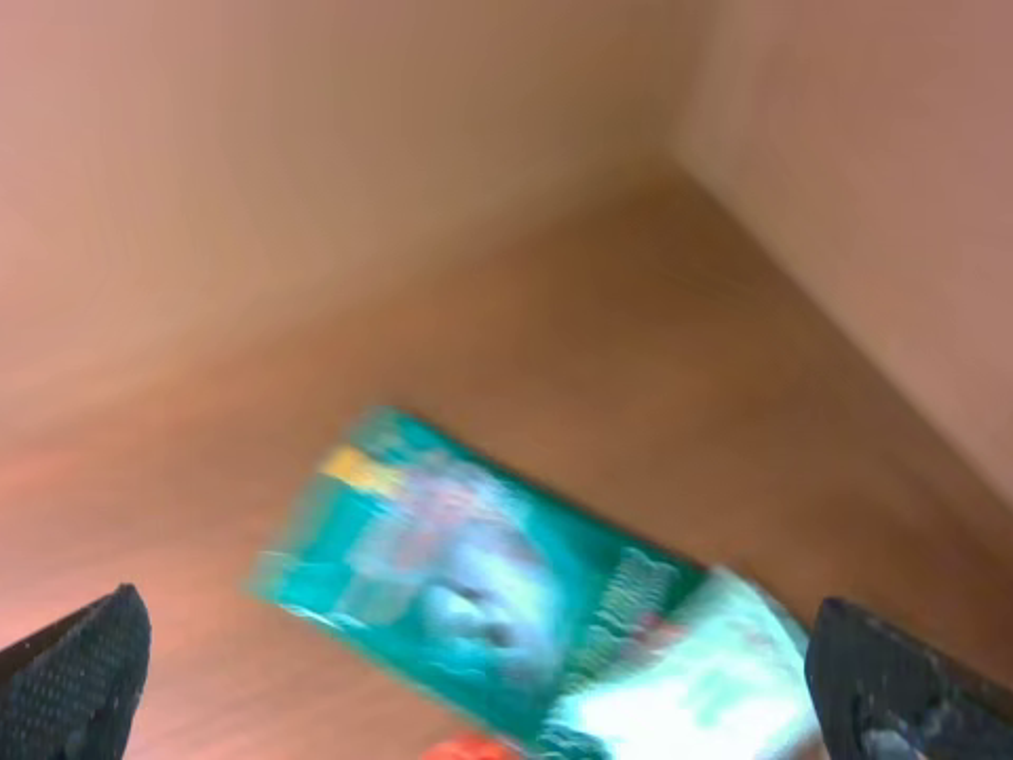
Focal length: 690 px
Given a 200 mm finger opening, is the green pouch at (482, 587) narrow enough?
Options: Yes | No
Yes
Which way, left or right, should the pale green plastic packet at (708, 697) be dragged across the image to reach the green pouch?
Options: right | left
left
